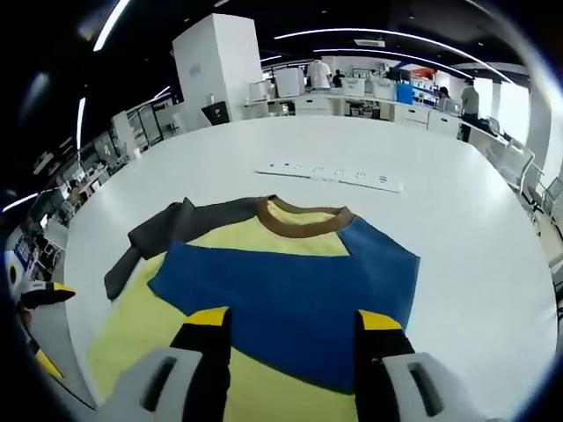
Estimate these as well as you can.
[request] How far does the camera sit from pixel (x=151, y=127)?
[reply] Roughly 4.179 metres.
[request] How far is pixel (x=258, y=139) from me, looking through this camera?
[reply] Roughly 0.581 metres.
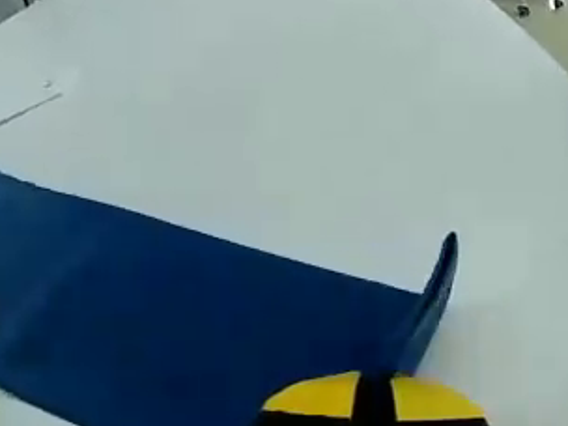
[request] How far does the camera sit from pixel (x=256, y=232)?
[reply] Roughly 0.209 metres.
[request] How far is pixel (x=198, y=40) from me, looking through this camera?
[reply] Roughly 0.365 metres.
